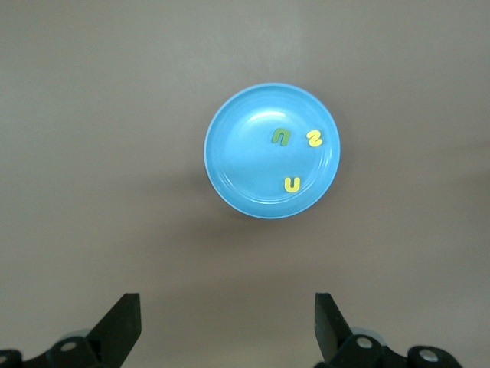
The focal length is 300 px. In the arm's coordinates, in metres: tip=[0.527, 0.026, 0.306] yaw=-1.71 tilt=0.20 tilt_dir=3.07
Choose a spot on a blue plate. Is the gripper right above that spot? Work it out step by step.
Blue plate: pixel (238, 172)
Spot straight below the gripper: (237, 173)
Gap right in the picture ≈ 0.002 m
Gap up in the picture ≈ 0.001 m
Picture right, in the arm's axes = (cos(yaw), sin(yaw)) = (cos(-1.71), sin(-1.71)) = (-0.139, -0.990)
Picture up, in the arm's axes = (-sin(yaw), cos(yaw)) = (0.990, -0.139)
Move = gap right × picture right + gap up × picture up = 0.002 × (-0.139, -0.990) + 0.001 × (0.990, -0.139) = (0.001, -0.002) m
New position = tip + move = (0.527, 0.026) + (0.001, -0.002) = (0.528, 0.024) m
Length of the move = √(0.001² + (-0.002)²) = 0.002 m
Lined up (within 0.02 m)? 0.002 < 0.02, so yes
